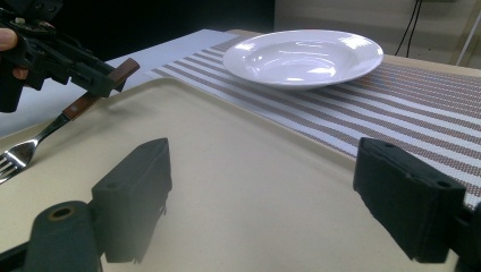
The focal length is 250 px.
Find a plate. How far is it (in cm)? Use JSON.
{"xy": [297, 59], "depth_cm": 38.3}
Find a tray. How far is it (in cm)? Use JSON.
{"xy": [268, 212], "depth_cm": 17.5}
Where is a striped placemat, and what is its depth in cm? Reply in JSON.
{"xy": [410, 107], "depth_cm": 26.8}
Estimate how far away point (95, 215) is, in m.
0.063
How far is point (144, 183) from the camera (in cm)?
7.1
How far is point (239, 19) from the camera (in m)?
1.129
